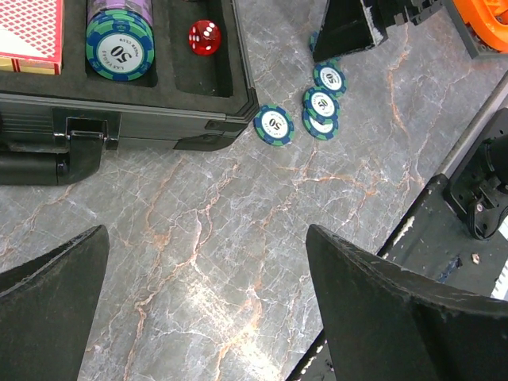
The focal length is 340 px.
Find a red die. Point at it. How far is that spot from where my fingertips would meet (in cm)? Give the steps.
Where the fingertips would meet: at (207, 234), depth: about 14.9 cm
Red die: at (205, 37), depth: about 24.1 cm
Forward = object depth - fingertip depth = 24.1 - 14.9 = 9.2 cm
Right of the fingertips: about -0.3 cm
Down from the fingertips: about -12.7 cm
Straight-line distance = sqrt(forward^2 + right^2 + down^2) = sqrt(9.2^2 + (-0.3)^2 + (-12.7)^2) = 15.7 cm
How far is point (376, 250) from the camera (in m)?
0.31
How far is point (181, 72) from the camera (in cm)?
24.3
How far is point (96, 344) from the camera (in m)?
0.21
